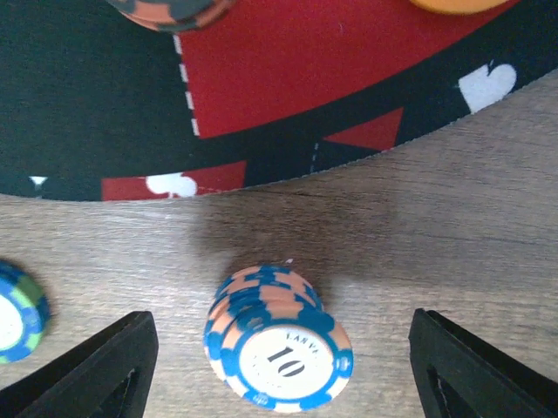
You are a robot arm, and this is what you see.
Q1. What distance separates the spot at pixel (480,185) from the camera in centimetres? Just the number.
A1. 10.7

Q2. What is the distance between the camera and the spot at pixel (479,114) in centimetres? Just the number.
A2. 10.0

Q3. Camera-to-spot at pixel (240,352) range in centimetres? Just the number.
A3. 9.9

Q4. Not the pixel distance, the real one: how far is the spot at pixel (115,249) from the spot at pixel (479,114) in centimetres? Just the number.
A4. 12.5

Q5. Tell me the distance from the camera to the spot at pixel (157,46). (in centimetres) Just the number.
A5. 9.4

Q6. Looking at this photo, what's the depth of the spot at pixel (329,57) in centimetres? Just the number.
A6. 9.3

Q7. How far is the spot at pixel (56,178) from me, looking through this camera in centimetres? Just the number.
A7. 10.7

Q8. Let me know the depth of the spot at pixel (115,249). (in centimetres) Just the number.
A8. 11.8

